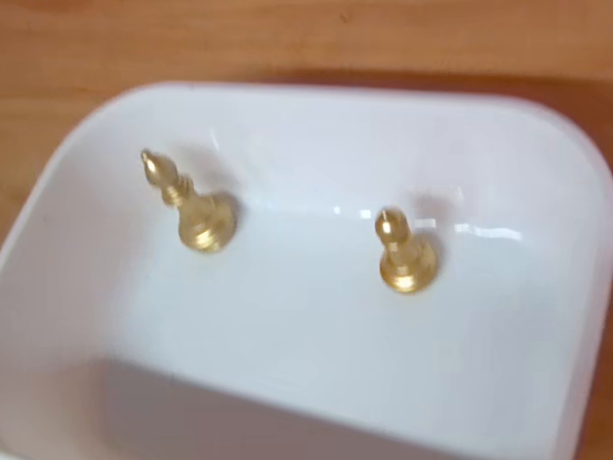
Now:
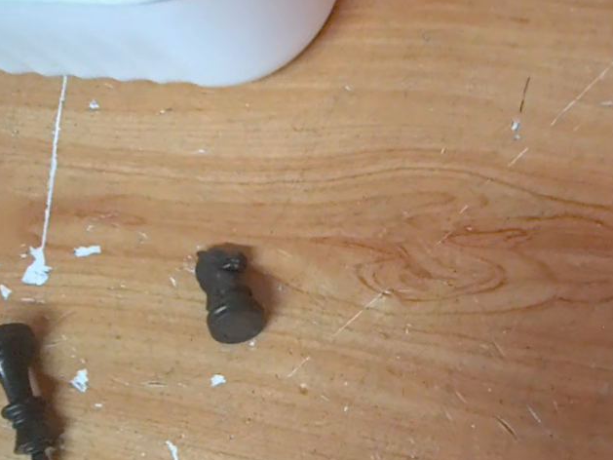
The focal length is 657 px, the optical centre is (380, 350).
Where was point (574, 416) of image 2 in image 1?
out of view
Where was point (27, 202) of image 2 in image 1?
out of view
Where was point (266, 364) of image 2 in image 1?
out of view
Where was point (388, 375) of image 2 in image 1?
out of view
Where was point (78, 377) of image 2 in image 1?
out of view
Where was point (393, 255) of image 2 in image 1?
out of view
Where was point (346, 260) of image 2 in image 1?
out of view
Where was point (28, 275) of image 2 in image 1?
out of view
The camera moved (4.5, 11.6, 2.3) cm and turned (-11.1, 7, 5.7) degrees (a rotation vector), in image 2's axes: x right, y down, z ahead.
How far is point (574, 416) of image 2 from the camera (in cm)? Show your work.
Same point in image 1: out of view, so can't triangulate
Depth by eye: about 18.8 cm
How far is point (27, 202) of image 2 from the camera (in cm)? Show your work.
Same point in image 1: out of view, so can't triangulate
Depth by eye: about 24.4 cm
